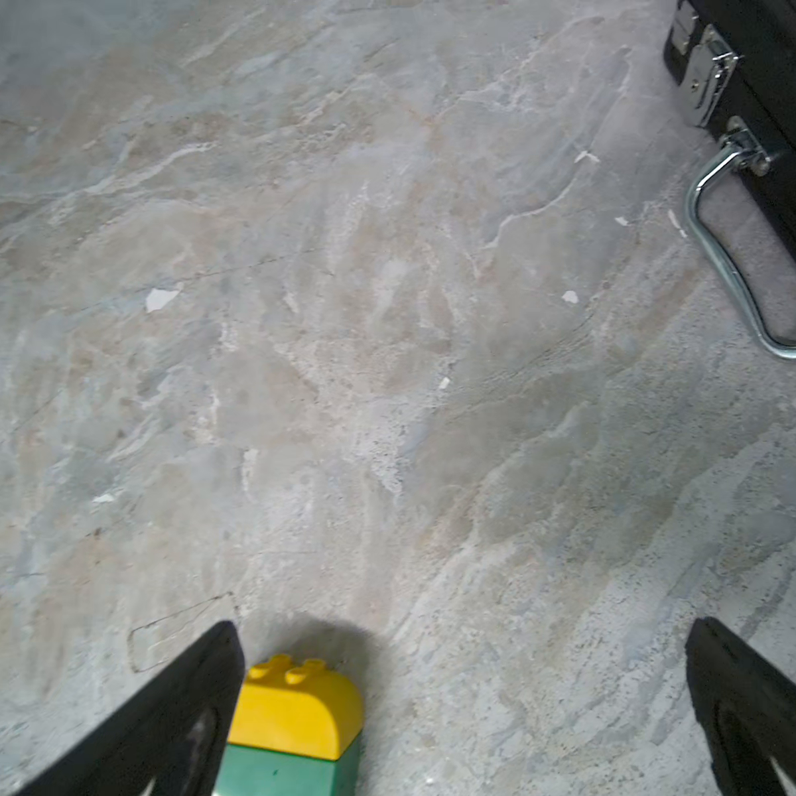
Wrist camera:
To face the chrome handle near [725, 265] head-on, the hand should translate 144mm right and 37mm up.
Ignoring sideways offset, the chrome handle near [725, 265] is ahead of the fingertips along the tool axis by 185mm.
